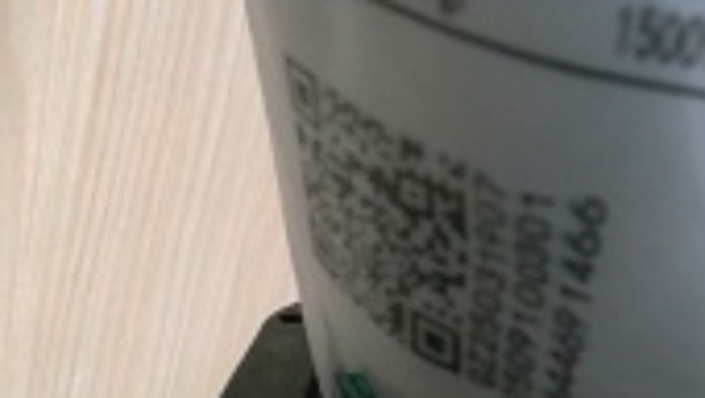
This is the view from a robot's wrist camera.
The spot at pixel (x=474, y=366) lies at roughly 5.9 cm from the camera.
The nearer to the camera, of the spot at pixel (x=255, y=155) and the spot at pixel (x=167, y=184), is the spot at pixel (x=167, y=184).
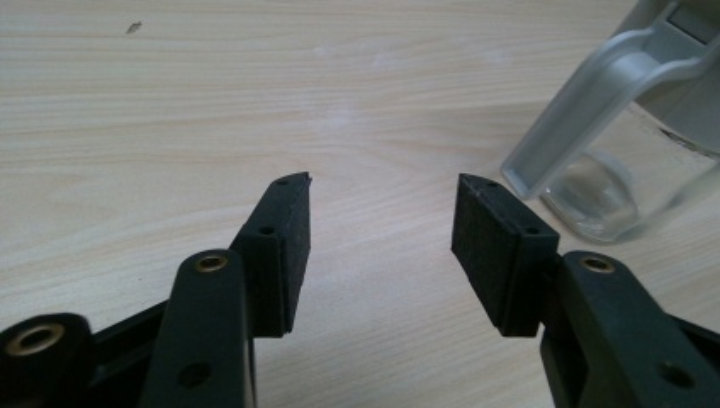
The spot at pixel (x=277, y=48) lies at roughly 24.7 cm from the camera.
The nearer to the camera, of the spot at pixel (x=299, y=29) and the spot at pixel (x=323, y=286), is the spot at pixel (x=323, y=286).
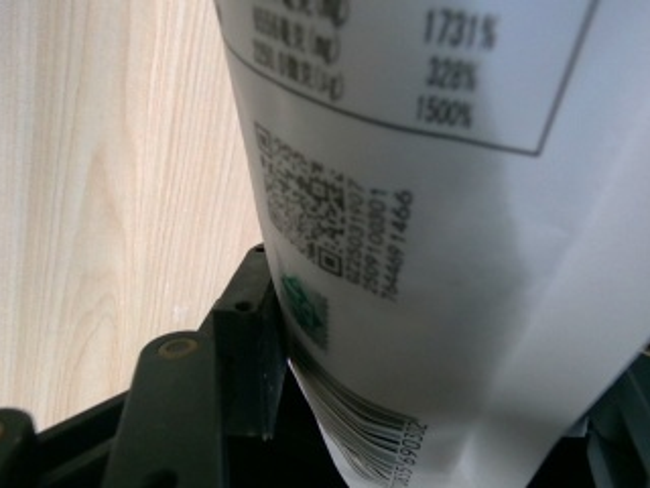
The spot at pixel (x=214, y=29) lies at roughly 24.1 cm from the camera.
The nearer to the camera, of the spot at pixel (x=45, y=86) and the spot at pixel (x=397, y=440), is the spot at pixel (x=397, y=440).
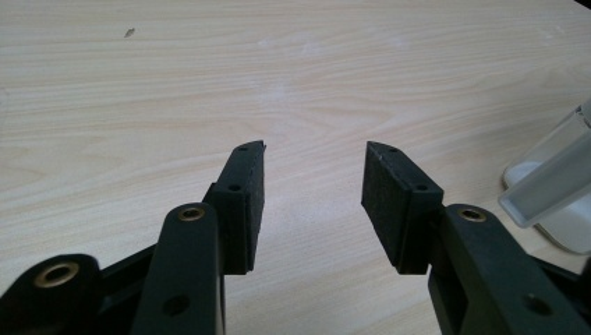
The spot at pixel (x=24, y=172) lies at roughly 17.0 cm from the camera.
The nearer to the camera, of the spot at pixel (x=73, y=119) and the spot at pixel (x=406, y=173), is the spot at pixel (x=406, y=173).
